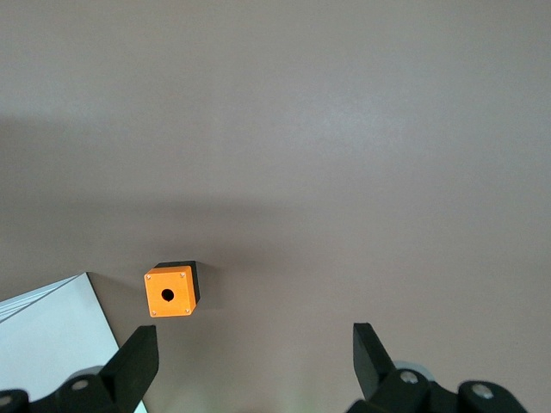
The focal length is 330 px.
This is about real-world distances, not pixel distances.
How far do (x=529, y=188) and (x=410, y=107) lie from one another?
9.92 inches

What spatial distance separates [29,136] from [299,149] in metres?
0.477

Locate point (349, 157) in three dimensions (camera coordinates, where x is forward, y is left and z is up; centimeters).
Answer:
(57.3, -12.4, 8.6)

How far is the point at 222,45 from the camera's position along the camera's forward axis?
1.807ft

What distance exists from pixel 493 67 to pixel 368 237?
1.142ft

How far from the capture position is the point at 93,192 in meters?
0.597

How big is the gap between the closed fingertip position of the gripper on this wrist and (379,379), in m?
0.068

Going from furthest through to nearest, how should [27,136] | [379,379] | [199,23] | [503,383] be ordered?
[503,383] → [27,136] → [199,23] → [379,379]

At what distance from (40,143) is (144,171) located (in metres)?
0.191

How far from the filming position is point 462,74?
0.545 m

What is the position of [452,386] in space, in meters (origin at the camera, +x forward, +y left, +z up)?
(0.635, -0.337, -0.345)

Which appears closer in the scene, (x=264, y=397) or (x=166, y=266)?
(x=166, y=266)

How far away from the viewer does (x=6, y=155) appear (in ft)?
1.939

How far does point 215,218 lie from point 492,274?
0.509m

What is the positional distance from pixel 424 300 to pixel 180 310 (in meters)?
0.438

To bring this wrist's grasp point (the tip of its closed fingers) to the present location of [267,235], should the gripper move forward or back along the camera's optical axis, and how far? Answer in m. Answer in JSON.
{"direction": "forward", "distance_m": 0.435}

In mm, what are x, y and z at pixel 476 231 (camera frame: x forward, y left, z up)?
(586, -353, -43)

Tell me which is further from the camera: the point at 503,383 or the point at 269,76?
the point at 503,383

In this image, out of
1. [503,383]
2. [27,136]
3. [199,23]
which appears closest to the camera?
[199,23]

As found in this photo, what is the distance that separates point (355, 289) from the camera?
0.610 metres

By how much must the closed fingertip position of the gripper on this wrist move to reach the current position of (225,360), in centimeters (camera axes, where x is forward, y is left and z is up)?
(47.8, 8.9, -23.5)

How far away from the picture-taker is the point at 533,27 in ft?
1.738

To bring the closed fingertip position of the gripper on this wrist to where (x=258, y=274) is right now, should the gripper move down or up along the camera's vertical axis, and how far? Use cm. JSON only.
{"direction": "down", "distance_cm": 6.3}

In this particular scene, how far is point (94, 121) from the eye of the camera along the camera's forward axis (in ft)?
1.896

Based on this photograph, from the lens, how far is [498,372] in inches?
24.70

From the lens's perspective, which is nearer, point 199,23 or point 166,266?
point 199,23

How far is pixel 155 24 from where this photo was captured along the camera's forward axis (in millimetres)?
549
